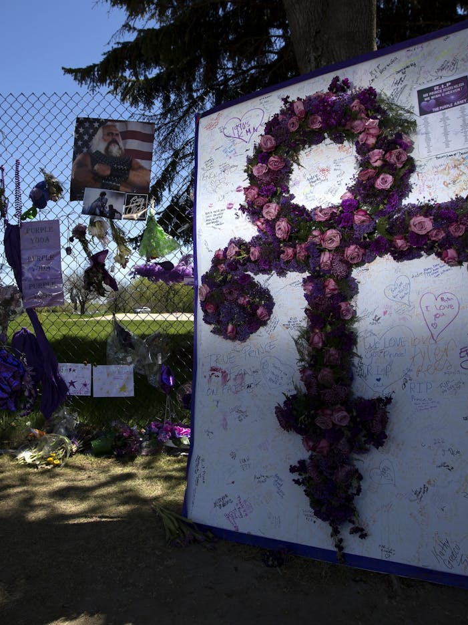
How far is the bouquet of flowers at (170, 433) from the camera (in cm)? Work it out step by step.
Opposite edges: (145, 430), (190, 436)
True span ≈ 37.1 cm
Apparent span = √((190 − 145)² + (436 − 430)²) = 45 px
Focal length ≈ 560 px
Depth = focal length × true span / apparent span = 560 × 37.1 / 45 = 461.7 cm
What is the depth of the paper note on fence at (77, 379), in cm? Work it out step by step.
Opposite edges: (59, 372), (92, 372)
True span ≈ 26.4 cm
Apparent span = 92 − 59 = 33 px
Depth = focal length × true span / apparent span = 560 × 26.4 / 33 = 448.0 cm
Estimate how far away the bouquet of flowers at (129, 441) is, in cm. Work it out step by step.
Opposite edges: (123, 422), (123, 460)
True span ≈ 29.5 cm
Apparent span = 460 − 422 = 38 px
Depth = focal length × true span / apparent span = 560 × 29.5 / 38 = 434.7 cm
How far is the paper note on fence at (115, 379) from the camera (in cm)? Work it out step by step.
Opposite edges: (92, 381), (133, 381)
True span ≈ 33.1 cm
Apparent span = 133 − 92 = 41 px
Depth = focal length × true span / apparent span = 560 × 33.1 / 41 = 452.1 cm
